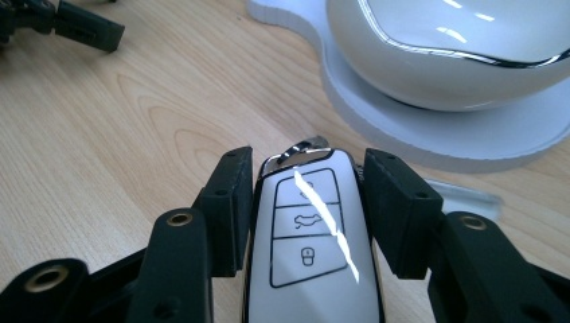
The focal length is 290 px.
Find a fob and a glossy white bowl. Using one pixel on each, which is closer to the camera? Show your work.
Fob: pixel (311, 284), depth ≈ 7.9 cm
Glossy white bowl: pixel (460, 55), depth ≈ 11.6 cm
Depths: 7.9 < 11.6
Answer: fob
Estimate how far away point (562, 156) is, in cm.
17.4
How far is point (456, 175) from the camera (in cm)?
16.9
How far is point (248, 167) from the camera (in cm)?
9.8
